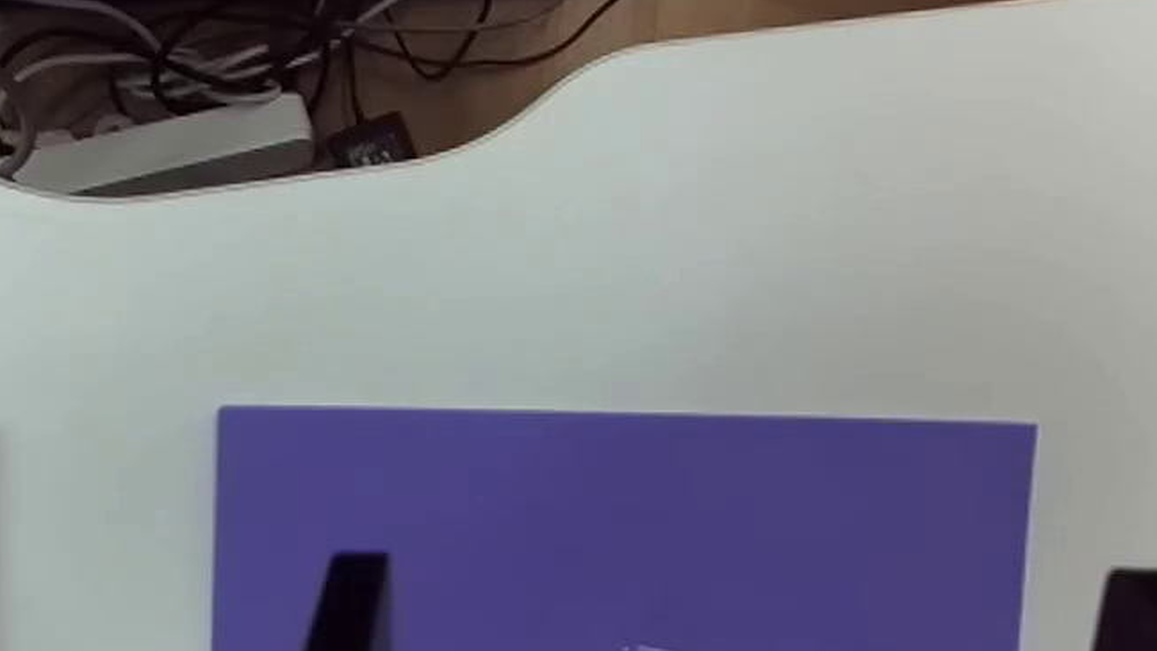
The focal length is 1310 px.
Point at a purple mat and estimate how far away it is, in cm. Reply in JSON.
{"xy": [642, 532], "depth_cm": 49.6}
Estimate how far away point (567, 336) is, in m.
0.48
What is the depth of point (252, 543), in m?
0.46
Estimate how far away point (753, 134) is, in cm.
48.9
